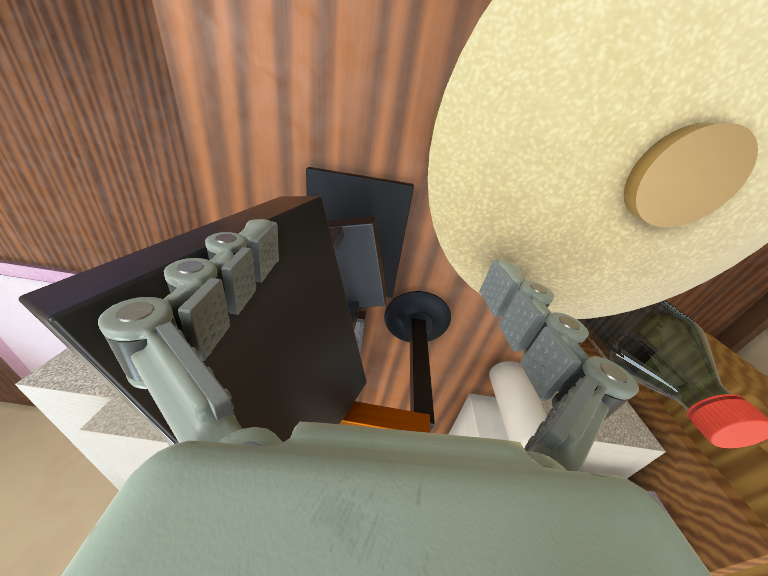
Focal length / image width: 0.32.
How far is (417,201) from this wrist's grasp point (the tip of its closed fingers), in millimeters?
244

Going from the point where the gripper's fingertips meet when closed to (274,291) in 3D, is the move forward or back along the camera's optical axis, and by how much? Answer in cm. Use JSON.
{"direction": "forward", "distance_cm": 2.3}

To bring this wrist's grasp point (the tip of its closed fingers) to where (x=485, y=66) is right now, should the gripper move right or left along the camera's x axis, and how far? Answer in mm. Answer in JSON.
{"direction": "right", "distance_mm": 43}

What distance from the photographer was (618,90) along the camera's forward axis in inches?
4.04

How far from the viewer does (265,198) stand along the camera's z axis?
0.379 metres

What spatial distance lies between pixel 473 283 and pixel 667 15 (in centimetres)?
13.5

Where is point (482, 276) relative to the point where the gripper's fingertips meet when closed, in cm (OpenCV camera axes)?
(6.3, 0.8, 2.7)

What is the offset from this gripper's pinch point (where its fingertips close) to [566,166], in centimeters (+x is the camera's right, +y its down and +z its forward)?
(7.8, -3.7, -3.1)

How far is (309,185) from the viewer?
1.159 feet

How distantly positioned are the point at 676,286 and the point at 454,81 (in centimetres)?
17.5

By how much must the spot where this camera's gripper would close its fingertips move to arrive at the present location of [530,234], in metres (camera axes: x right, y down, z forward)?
(0.074, -0.012, -0.010)

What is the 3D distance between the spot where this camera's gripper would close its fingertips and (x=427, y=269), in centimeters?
28.1

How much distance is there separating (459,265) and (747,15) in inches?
5.37

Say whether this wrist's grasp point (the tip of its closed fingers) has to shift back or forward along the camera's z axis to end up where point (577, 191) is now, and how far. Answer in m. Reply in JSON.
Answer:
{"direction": "back", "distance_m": 0.026}

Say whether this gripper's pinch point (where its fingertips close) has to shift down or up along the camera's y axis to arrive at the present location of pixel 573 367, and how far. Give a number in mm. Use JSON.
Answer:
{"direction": "down", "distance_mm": 43}

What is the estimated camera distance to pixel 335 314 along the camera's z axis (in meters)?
0.233

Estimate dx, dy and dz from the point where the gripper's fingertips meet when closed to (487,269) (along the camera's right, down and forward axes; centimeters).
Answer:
(6.4, 0.4, 2.0)

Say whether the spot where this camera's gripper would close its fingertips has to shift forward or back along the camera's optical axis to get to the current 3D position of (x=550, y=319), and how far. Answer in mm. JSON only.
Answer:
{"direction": "back", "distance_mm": 41}

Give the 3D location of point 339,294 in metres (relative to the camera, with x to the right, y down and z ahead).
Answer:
(-0.039, 0.006, 0.234)

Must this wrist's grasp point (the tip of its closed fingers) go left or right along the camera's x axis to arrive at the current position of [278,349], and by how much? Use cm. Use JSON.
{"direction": "left", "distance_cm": 7.3}
